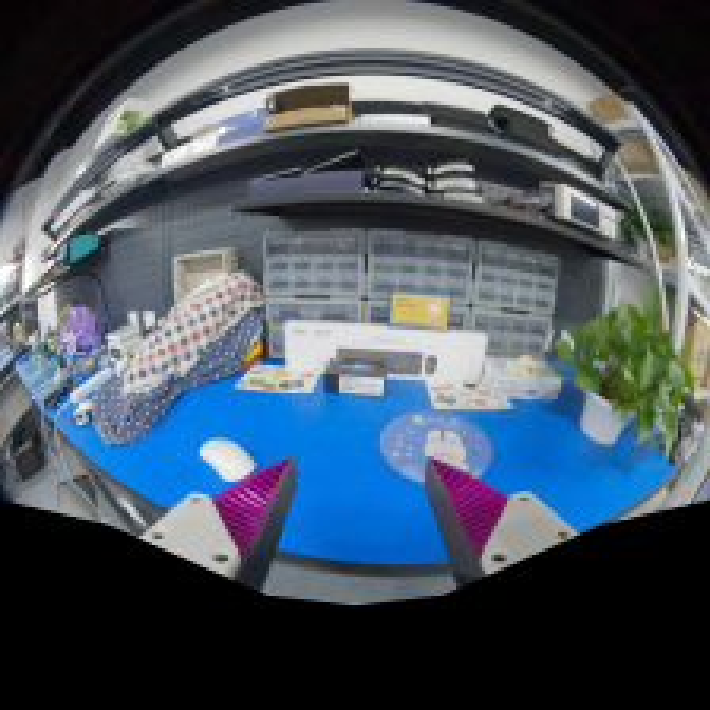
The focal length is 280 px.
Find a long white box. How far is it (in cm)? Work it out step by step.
Location: (458, 356)
Edges: (285, 344), (484, 358)
Size in pixels = sqrt((484 - 285)^2 + (358 - 344)^2) = 199 px
Actual size: about 53.3 cm
Distance from the camera = focal length * actual size / size in pixels = 280 * 53.3 / 199 = 75.0 cm
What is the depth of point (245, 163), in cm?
74.3
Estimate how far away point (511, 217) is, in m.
0.48
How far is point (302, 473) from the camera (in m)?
0.41
